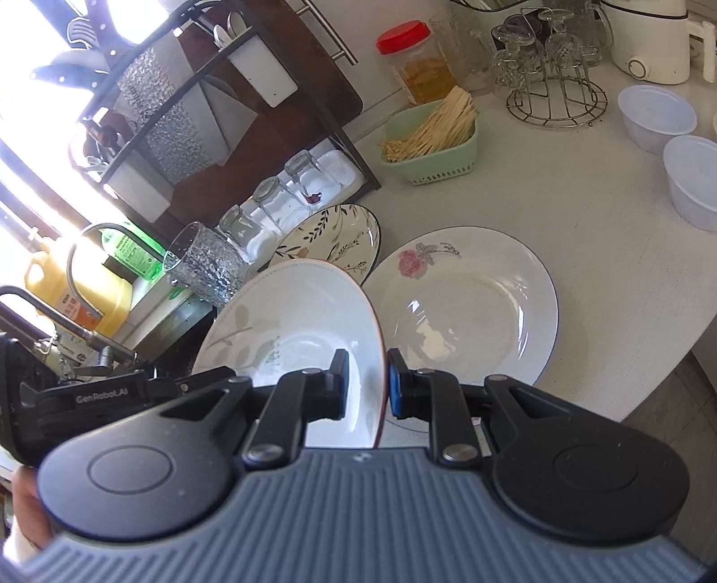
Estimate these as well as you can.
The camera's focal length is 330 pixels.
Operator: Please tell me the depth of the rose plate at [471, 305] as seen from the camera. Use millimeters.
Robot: 301 millimeters.
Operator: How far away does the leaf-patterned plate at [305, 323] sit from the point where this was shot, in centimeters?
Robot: 19 centimeters.
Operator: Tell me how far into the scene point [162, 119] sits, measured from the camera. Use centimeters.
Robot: 31 centimeters.
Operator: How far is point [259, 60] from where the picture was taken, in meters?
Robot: 0.32 meters.
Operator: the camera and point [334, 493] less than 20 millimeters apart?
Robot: Nope.
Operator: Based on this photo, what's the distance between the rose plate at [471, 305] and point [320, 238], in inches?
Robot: 10 inches.
